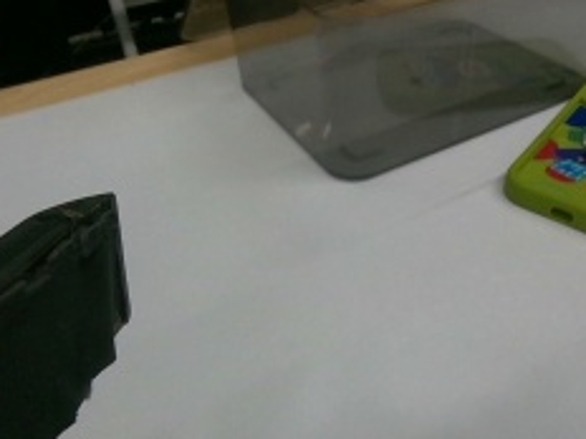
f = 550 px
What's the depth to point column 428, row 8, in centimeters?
From the lens, point column 428, row 8 is about 26.9cm away.
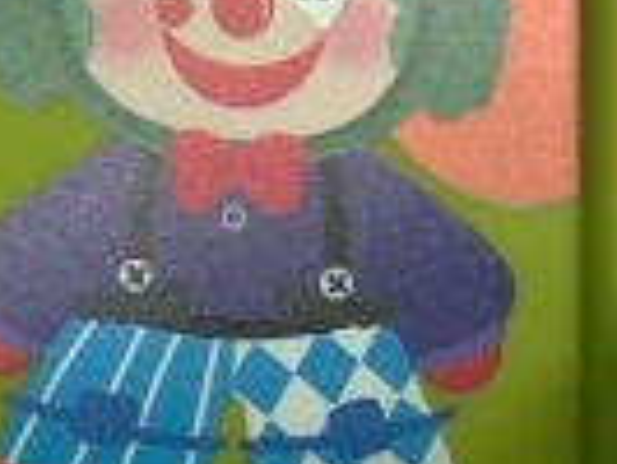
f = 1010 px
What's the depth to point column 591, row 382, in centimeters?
From the lens, point column 591, row 382 is about 8.9cm away.
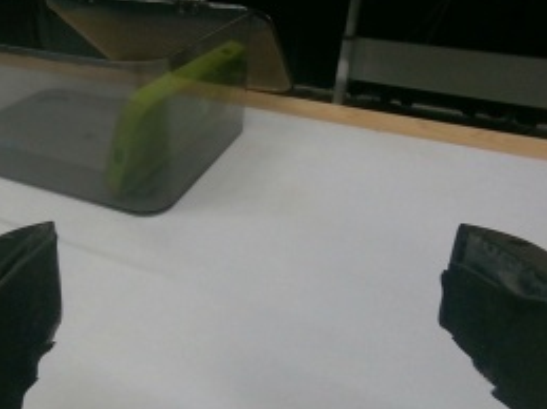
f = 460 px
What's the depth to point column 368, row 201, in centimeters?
From the lens, point column 368, row 201 is about 32.6cm away.
